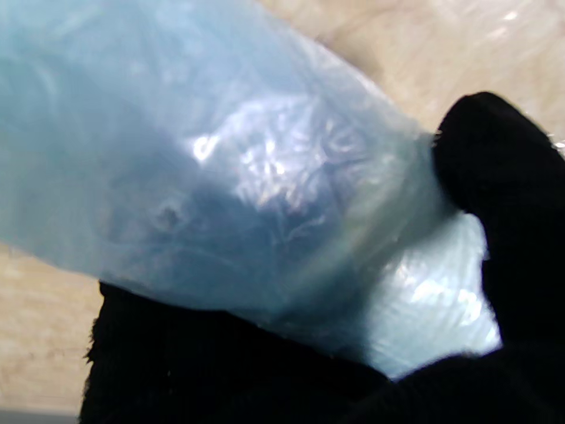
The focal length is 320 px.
Compute the depth of the point at x=54, y=85 in camera coordinates. Answer: The z-distance from the camera to the point at x=54, y=85 is 0.080 m.
Estimate the camera's range to the point at x=403, y=189. Answer: In camera coordinates, the point at x=403, y=189 has a depth of 0.084 m.
When you look at this photo, can you tell me which of the two, the point at x=541, y=54 or the point at x=145, y=111, is positioned farther away from the camera that took it? Answer: In this photo, of the point at x=541, y=54 and the point at x=145, y=111, the more distant one is the point at x=541, y=54.
Camera distance of the point at x=167, y=66? Answer: The distance between the lens and the point at x=167, y=66 is 0.081 m.
Give me the depth of the point at x=78, y=297. Answer: The estimated depth of the point at x=78, y=297 from the camera is 0.180 m.
